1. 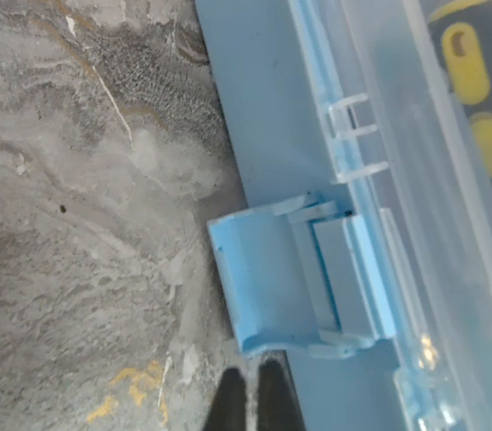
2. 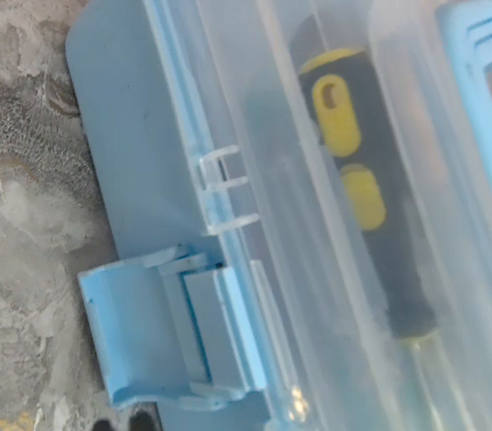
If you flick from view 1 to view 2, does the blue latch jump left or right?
left
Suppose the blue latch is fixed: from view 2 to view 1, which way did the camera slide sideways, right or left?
left
